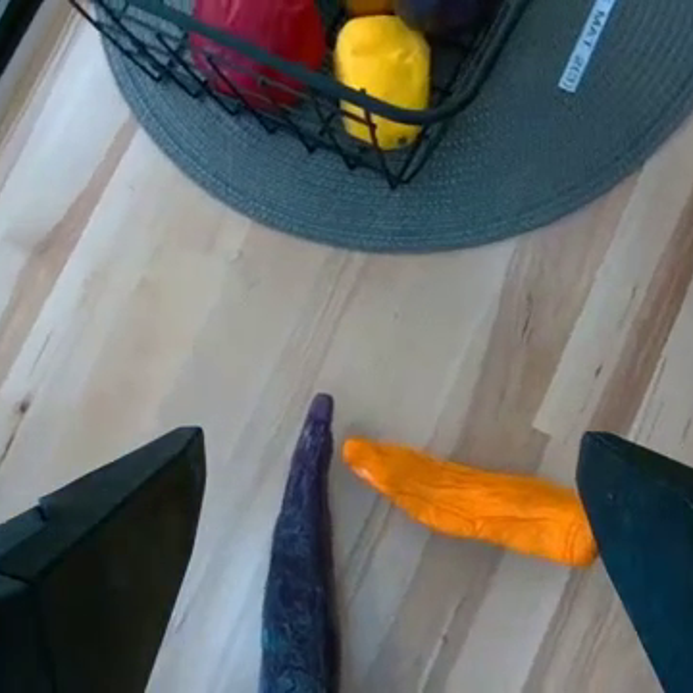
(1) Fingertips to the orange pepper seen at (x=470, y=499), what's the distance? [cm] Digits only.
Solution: 18.6
